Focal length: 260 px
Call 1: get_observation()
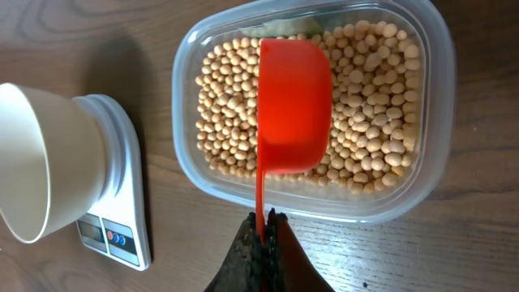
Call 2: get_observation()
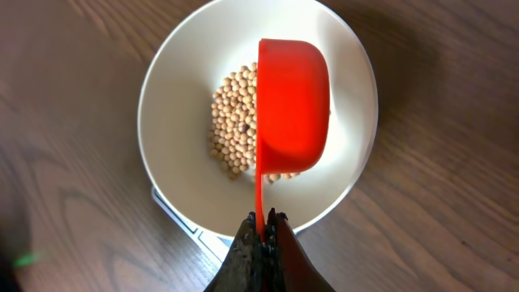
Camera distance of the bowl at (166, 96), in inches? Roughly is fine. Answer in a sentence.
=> The picture puts the bowl at (166, 96) at a depth of 8 in.
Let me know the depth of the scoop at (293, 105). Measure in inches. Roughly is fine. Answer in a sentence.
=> The range from the camera to the scoop at (293, 105) is 4 in.
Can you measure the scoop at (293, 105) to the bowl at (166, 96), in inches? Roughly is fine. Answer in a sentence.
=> The actual distance between the scoop at (293, 105) and the bowl at (166, 96) is close to 6 in.
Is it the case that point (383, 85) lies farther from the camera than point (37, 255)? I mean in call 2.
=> no
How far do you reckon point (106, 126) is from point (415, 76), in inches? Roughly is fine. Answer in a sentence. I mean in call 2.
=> Measured in 3D, the distance from point (106, 126) to point (415, 76) is 14 in.
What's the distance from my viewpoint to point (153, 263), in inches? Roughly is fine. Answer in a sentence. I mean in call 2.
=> Point (153, 263) appears at a camera distance of 12 in.
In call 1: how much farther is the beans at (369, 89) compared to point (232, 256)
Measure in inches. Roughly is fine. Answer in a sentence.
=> Along the optical axis, the beans at (369, 89) are offset behind point (232, 256) by 3 in.
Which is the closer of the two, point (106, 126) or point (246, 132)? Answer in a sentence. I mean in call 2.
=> Comparing point (106, 126) and point (246, 132), the smaller distance from the camera belongs to point (246, 132).
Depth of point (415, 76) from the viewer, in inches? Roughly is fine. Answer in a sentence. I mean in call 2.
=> Point (415, 76) is at a depth of 9 in.
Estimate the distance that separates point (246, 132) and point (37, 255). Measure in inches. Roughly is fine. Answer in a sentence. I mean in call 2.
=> Measured in 3D, the distance from point (246, 132) to point (37, 255) is 14 in.
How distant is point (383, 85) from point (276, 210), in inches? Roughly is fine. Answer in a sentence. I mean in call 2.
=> As the crow flies, point (276, 210) to point (383, 85) is 6 in.
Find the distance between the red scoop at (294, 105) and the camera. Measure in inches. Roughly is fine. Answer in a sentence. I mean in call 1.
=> Relative to the camera, the red scoop at (294, 105) sits at a depth of 4 in.
